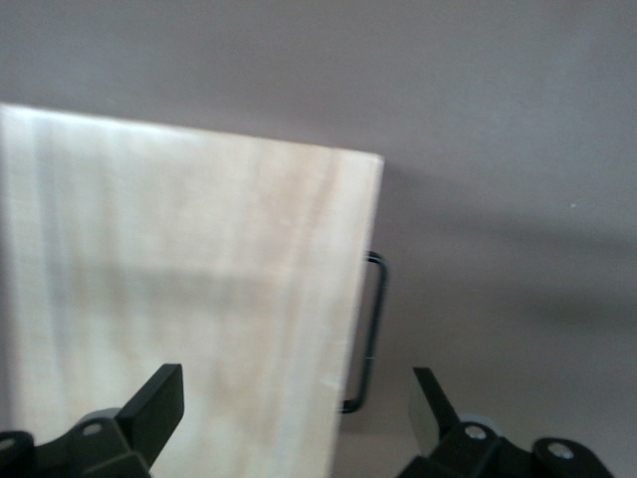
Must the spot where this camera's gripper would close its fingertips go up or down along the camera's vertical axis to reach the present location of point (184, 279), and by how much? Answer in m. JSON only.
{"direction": "up", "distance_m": 0.036}

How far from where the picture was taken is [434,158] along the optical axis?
0.484 m

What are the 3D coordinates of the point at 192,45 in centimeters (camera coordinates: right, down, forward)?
(-14.8, -22.6, 43.8)

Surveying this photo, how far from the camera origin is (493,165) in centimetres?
48.9

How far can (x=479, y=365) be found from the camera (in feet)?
1.839

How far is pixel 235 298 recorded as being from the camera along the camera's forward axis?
0.289 meters

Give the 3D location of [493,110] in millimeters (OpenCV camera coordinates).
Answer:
(212, -164, 473)

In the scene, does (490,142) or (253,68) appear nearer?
(253,68)

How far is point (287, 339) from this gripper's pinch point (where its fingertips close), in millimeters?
138

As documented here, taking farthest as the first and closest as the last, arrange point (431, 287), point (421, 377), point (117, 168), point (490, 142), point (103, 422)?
point (431, 287), point (490, 142), point (117, 168), point (421, 377), point (103, 422)

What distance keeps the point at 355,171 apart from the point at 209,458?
26.7 centimetres

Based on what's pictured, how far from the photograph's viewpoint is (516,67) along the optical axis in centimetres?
46.1

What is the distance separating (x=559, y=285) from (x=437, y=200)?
0.719ft

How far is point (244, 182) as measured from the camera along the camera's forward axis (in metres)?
0.268

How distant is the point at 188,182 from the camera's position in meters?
0.266

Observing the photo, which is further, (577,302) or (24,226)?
(577,302)

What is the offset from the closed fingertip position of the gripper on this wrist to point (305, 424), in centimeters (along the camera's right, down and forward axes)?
(-0.4, 8.9, 15.7)

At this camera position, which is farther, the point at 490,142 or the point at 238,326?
the point at 490,142

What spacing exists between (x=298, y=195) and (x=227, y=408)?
183 mm

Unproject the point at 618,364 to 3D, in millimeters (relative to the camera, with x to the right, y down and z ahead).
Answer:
(444, 182, 571)

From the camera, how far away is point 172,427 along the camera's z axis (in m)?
0.141

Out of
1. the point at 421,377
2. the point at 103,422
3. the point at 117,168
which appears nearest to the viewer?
the point at 103,422

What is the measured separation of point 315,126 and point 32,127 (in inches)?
11.37

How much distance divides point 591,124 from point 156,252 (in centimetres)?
52.7

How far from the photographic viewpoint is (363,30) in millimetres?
443

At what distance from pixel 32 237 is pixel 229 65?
285mm

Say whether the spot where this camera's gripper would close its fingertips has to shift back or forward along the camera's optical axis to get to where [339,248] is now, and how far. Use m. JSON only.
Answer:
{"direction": "forward", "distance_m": 0.122}
